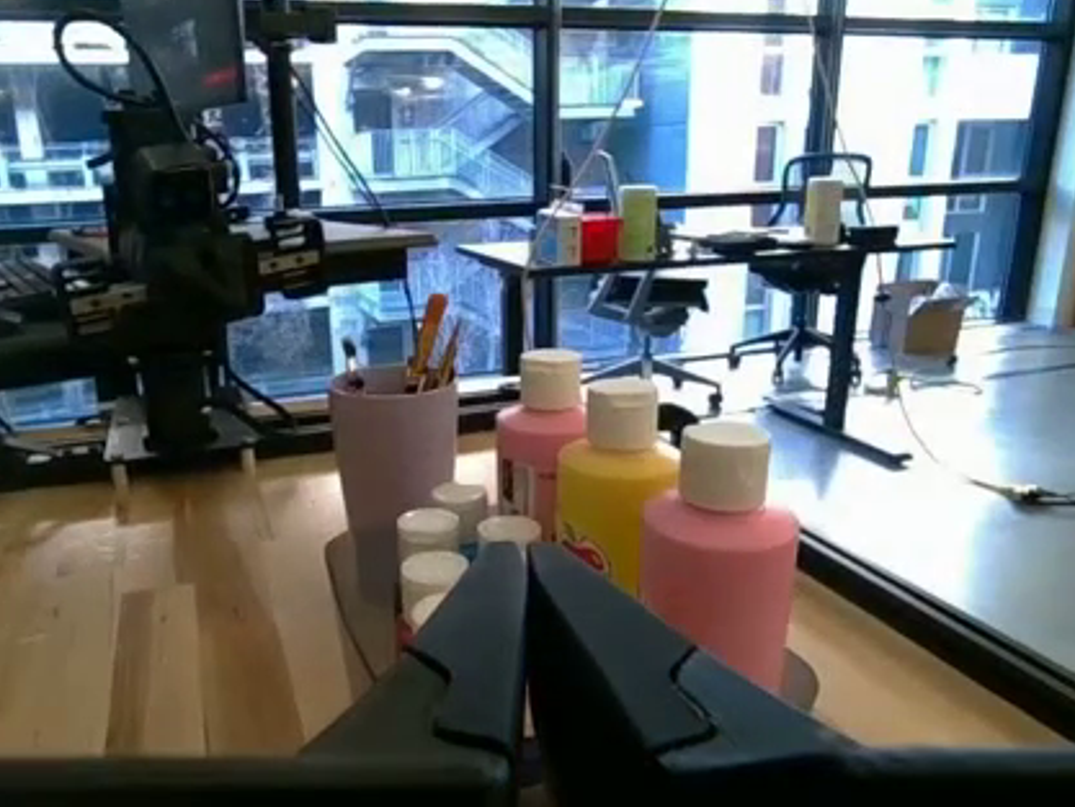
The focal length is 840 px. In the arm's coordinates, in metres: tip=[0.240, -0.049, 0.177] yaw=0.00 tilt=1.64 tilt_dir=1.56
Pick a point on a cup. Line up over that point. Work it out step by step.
Cup: at (390, 424)
Spot straight below the gripper: below the image
Offset right in the image ≈ -0.050 m
Offset up in the image ≈ 0.341 m
Image right, in the arm's axes = (cos(yaw), sin(yaw)) = (cos(0.00), sin(0.00)) = (1.000, 0.000)
Image up, in the arm's axes = (-sin(yaw), cos(yaw)) = (0.000, 1.000)
Move = offset right × image right + offset up × image up = -0.050 × (1.000, 0.000) + 0.341 × (0.000, 1.000) = (-0.050, 0.341) m
Goal = tip + move = (0.240, -0.049) + (-0.050, 0.341) = (0.190, 0.292) m
Distance to move = √((-0.050)² + 0.341²) = 0.345 m
Lined up before the move (within 0.02 m)? 0.345 ≥ 0.02, so no
